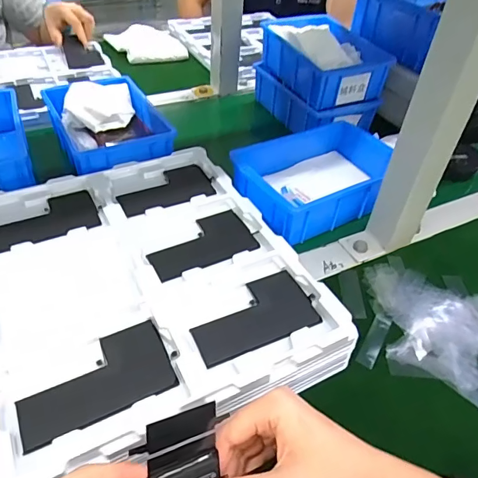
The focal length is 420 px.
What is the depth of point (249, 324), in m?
0.357
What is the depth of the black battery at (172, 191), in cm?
48.0
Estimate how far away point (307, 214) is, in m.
0.508
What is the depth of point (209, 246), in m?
0.413
